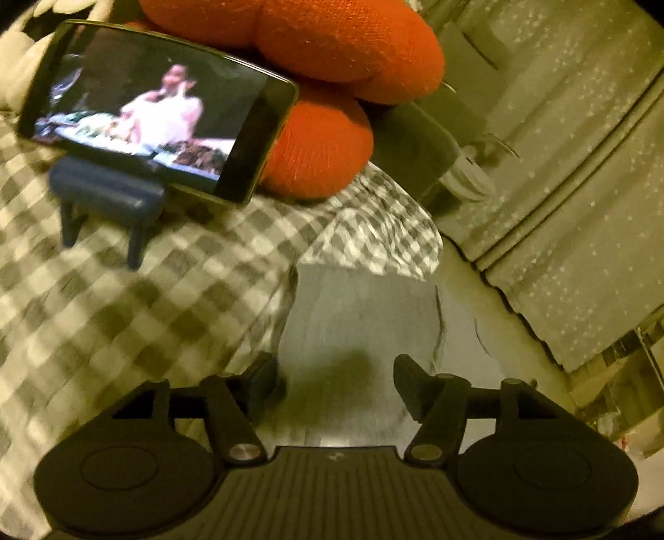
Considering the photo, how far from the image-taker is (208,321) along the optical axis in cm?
17.2

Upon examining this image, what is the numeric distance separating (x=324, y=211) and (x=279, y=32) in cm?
19.0

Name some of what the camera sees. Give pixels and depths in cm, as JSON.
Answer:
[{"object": "phone", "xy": [154, 124], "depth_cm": 12.3}, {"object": "small blue stand", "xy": [104, 200], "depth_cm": 12.1}]

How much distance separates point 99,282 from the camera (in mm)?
144

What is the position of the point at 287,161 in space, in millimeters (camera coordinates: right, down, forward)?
(-40, -107, 246)

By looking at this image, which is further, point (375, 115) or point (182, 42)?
point (375, 115)

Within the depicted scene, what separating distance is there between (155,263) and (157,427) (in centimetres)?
13.8

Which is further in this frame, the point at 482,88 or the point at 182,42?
the point at 482,88

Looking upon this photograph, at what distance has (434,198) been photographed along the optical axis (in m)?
1.68

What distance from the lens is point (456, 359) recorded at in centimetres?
26.9

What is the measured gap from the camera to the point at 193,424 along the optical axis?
0.13m

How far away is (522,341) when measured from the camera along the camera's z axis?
1.68 meters

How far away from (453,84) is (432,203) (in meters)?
0.72

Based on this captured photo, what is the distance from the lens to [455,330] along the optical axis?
0.30 m

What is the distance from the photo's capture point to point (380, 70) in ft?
0.73

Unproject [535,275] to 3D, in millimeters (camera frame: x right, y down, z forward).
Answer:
(1237, -77, 1609)

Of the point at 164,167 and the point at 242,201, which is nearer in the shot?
the point at 164,167

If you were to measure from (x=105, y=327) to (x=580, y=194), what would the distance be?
77.48 inches
